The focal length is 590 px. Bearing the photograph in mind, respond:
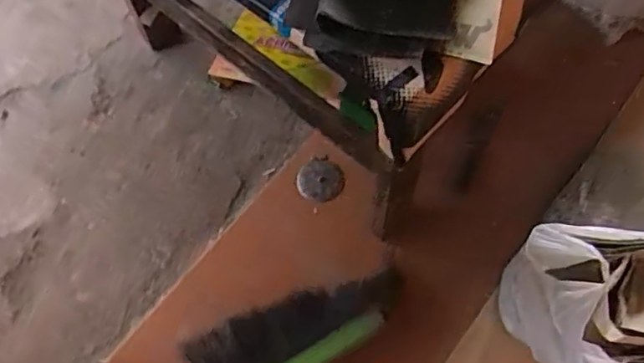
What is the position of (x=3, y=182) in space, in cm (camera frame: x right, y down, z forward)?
(-33.3, 0.1, 61.8)

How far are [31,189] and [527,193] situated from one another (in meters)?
0.76

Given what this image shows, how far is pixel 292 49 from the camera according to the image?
101.9 centimetres

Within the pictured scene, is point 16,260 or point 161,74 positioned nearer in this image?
point 16,260

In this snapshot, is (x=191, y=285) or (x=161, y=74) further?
(x=161, y=74)

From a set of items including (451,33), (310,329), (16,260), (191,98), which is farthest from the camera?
(191,98)

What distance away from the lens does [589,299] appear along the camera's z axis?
0.72 metres

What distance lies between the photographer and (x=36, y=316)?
0.93m

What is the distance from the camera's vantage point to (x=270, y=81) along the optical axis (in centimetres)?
89.1

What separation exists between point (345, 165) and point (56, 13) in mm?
717

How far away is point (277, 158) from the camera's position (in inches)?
39.42

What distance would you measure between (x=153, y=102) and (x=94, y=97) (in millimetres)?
122

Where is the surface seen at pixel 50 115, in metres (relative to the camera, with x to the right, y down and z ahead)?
(-0.503, -0.123, 1.097)

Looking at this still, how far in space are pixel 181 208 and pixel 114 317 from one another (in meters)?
0.20

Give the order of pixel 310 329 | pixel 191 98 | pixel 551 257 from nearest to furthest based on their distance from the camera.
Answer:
pixel 551 257
pixel 310 329
pixel 191 98

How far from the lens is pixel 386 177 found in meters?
0.96

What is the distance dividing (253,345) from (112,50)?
2.160 ft

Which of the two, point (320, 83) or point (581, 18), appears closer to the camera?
point (320, 83)

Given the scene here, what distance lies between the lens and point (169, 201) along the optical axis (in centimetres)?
98.2

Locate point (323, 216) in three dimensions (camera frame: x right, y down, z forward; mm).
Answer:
(2, 58, 990)

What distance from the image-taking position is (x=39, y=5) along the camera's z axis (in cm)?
125.2

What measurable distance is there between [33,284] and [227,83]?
46.8cm

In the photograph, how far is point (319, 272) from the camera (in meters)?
0.94
